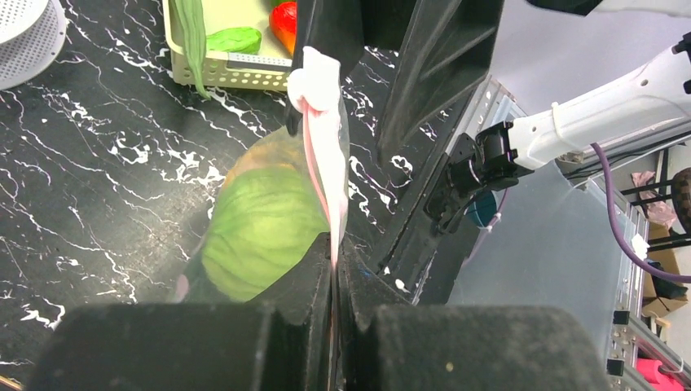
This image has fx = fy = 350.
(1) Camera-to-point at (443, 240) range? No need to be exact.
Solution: approximately 23 inches
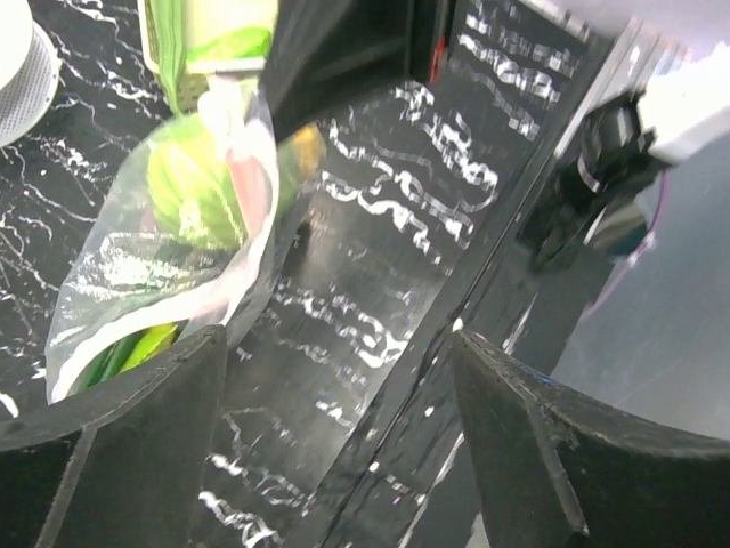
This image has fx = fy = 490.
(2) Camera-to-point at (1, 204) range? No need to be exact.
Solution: approximately 19 inches
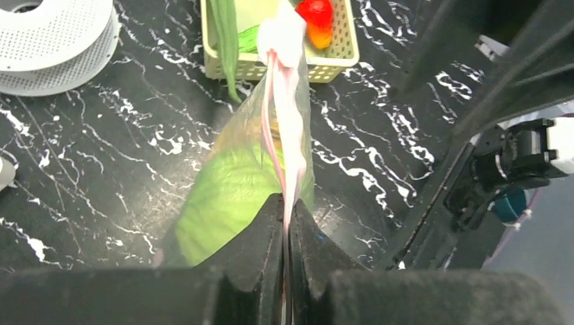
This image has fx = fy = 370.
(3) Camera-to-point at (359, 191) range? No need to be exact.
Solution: approximately 22 inches
